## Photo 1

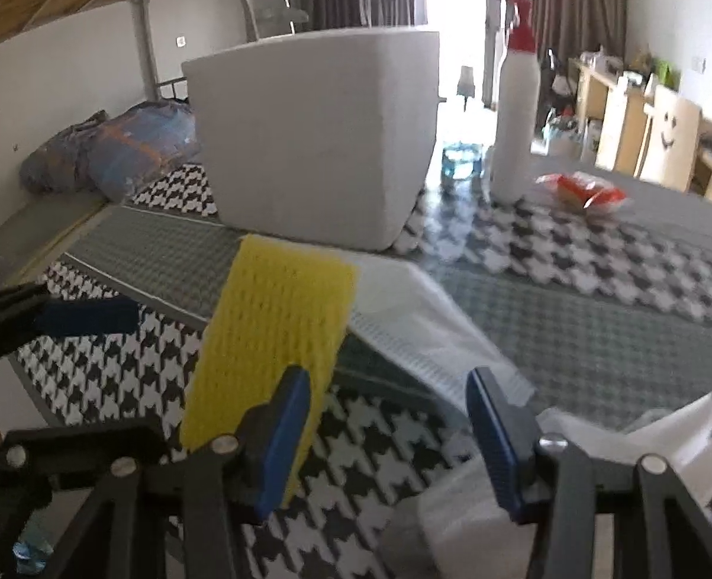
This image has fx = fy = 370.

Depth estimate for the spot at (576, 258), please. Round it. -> ~25 centimeters
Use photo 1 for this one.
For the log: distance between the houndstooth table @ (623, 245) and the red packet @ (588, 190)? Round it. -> ~7 centimeters
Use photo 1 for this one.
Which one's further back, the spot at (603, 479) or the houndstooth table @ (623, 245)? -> the houndstooth table @ (623, 245)
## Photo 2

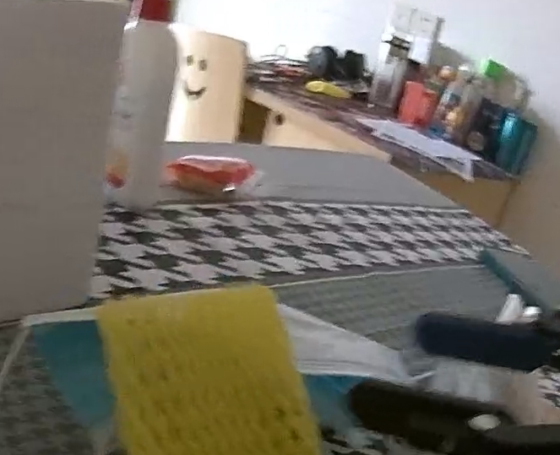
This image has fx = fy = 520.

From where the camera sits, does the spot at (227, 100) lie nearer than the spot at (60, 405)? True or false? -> false
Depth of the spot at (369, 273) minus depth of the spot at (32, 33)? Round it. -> ~21 centimeters
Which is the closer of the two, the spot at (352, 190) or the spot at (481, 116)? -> the spot at (352, 190)
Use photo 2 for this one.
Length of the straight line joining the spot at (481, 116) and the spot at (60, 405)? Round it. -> ~130 centimeters
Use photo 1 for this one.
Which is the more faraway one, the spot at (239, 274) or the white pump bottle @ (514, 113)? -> the white pump bottle @ (514, 113)
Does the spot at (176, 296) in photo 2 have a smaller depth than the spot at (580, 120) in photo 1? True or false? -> true
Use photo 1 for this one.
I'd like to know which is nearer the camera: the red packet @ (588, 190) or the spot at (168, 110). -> the red packet @ (588, 190)
